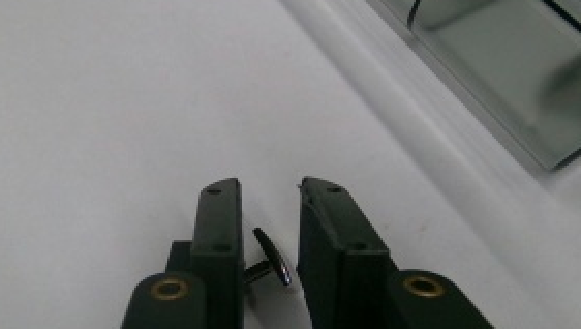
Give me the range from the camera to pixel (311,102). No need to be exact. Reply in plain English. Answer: I'd say 0.15m.
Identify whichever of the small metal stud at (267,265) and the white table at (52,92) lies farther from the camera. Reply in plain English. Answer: I think the white table.
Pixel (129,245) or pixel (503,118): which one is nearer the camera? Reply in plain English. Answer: Pixel (129,245) is nearer.
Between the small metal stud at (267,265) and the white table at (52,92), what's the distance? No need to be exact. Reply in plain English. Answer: Somewhere around 0.09m.
